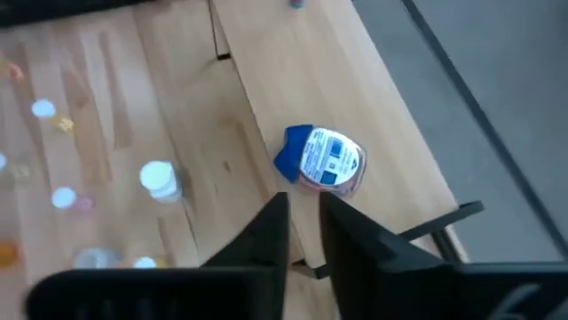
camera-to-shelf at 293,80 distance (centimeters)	37
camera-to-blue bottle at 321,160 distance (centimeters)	31
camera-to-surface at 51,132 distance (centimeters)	46
